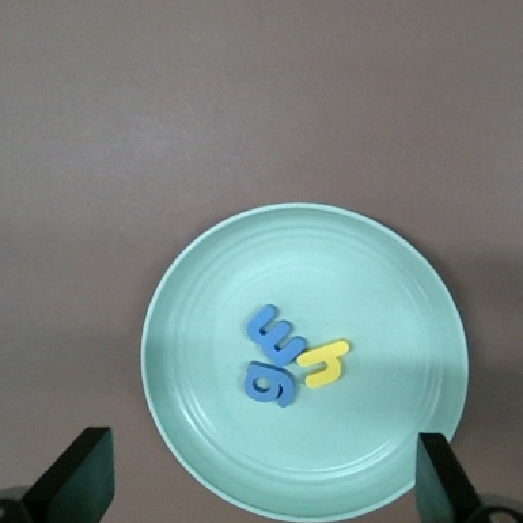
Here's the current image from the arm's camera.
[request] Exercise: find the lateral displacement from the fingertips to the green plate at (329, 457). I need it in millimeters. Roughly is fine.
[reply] right: 30
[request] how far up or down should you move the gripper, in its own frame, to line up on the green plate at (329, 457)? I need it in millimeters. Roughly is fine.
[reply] down: 81
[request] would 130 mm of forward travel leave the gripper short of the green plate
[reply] yes
